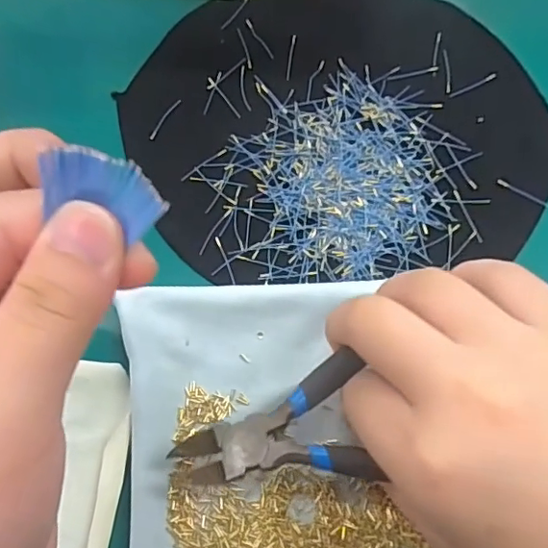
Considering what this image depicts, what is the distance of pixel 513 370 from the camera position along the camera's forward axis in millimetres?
163

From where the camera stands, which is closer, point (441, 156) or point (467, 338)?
point (467, 338)

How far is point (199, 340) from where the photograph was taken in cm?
22.0

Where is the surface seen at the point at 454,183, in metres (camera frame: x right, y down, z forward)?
(0.078, -0.040, 0.273)

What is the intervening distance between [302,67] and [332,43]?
21mm

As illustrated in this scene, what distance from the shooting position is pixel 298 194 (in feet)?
0.833

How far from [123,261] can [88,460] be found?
4.55 inches

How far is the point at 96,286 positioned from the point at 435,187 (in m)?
0.198

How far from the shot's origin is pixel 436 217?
263 millimetres

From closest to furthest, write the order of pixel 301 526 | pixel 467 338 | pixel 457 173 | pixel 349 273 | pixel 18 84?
pixel 467 338 < pixel 301 526 < pixel 349 273 < pixel 457 173 < pixel 18 84

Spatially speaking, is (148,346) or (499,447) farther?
(148,346)

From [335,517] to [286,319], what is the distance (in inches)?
3.05

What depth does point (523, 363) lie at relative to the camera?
0.165 metres

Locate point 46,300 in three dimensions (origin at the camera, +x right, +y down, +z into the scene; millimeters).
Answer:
(-43, 5, 98)

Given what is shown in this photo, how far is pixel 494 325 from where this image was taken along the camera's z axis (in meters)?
0.175

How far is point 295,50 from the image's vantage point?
286mm

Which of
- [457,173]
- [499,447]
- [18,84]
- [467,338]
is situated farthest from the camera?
[18,84]

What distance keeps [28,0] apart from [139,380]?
228mm

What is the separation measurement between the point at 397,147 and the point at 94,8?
0.616 feet

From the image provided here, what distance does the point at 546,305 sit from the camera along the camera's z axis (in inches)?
7.20

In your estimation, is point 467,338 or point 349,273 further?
point 349,273

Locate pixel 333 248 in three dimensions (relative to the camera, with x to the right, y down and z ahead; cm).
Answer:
(2.4, -1.0, 24.7)

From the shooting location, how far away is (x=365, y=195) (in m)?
0.258
